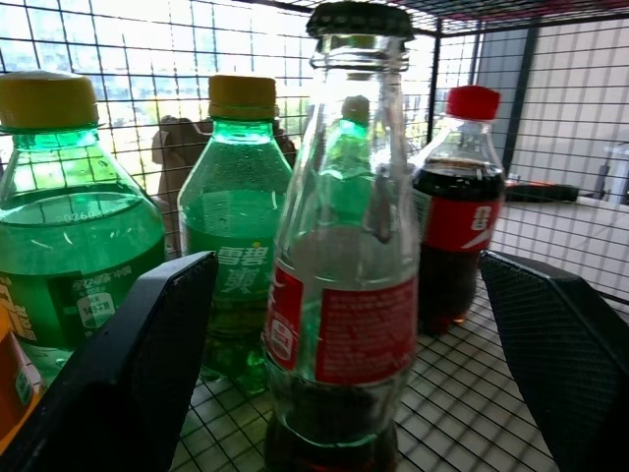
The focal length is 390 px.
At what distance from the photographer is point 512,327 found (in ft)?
0.280

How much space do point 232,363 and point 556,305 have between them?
167 mm

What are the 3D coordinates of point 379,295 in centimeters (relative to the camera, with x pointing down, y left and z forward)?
(1.8, -1.9, 11.6)

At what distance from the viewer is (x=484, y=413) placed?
0.680ft

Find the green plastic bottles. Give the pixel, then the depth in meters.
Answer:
[232, 225], 0.169 meters

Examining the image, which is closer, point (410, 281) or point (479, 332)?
point (410, 281)

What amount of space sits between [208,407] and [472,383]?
14.9 centimetres

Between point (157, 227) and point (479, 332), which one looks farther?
point (479, 332)

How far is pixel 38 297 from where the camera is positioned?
0.432ft

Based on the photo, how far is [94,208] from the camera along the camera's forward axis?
0.451ft

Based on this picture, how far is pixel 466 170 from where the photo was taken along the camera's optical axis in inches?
9.11

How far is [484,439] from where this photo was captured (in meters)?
0.192

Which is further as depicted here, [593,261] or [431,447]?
[593,261]

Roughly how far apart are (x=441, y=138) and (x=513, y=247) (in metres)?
0.228

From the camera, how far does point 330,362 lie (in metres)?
0.120

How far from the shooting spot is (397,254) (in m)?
0.117

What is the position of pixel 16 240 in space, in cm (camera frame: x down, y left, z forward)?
(0.2, 9.9, 12.9)

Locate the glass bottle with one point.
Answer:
(344, 265)

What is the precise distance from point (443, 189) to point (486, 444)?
5.39 inches
